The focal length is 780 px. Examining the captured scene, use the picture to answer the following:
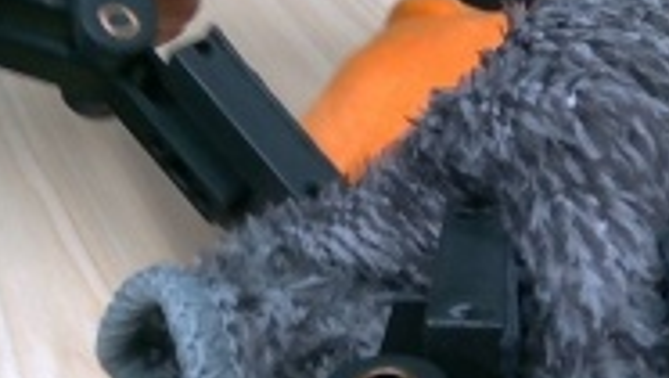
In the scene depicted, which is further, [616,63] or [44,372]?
[44,372]

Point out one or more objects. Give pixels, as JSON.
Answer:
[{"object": "orange ball", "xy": [408, 66]}]

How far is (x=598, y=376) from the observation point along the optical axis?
0.072 metres

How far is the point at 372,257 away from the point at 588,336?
0.029 metres

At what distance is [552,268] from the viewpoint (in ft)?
0.260

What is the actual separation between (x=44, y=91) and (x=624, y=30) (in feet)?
0.808

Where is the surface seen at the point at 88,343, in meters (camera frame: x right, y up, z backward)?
(-0.063, -0.041, -0.221)

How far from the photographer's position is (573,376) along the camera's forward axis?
0.239 ft

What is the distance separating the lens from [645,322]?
0.244 feet

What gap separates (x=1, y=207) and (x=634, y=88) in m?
0.216

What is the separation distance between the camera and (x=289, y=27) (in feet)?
1.050

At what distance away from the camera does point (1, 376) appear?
21.6cm

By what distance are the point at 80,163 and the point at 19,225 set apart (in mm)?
28

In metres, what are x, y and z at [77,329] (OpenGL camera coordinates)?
(-0.066, -0.037, -0.224)

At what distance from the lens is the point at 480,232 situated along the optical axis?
3.38 inches

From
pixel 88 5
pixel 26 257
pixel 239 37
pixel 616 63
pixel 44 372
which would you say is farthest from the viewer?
pixel 239 37

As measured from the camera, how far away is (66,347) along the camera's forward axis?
22.1 centimetres

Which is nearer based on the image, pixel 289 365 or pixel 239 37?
pixel 289 365
